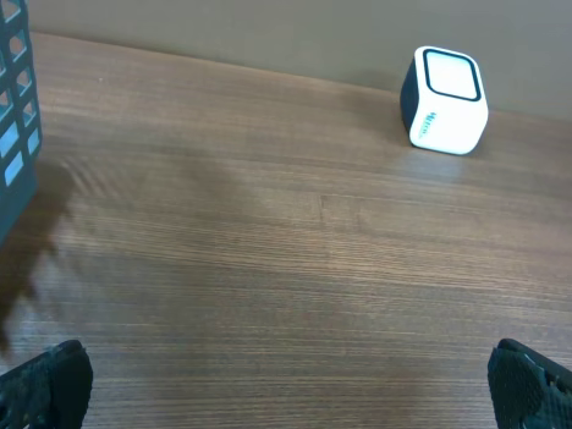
Prompt: What is the fingertip distance to the scanner @ column 447, row 100? (Unit: cm) Round it. Answer in a sentence.
Response: Measured from the fingertips, the scanner @ column 447, row 100 is 45cm away.

